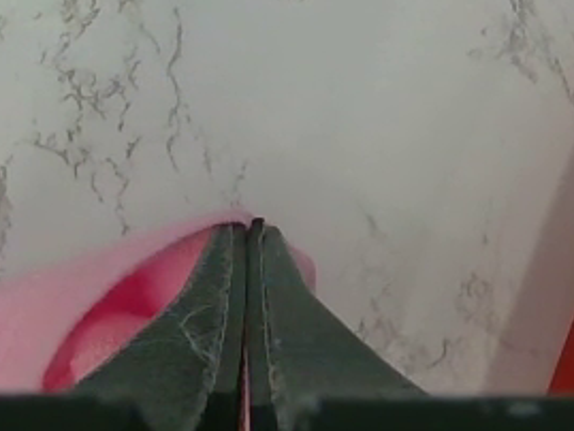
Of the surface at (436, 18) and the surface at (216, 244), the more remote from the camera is the surface at (436, 18).
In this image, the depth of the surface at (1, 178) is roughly 33.0 cm.
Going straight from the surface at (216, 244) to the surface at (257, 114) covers 22.0 cm.
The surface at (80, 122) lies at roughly 33.7 cm from the camera.
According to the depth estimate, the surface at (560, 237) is 36.7 cm from the camera.
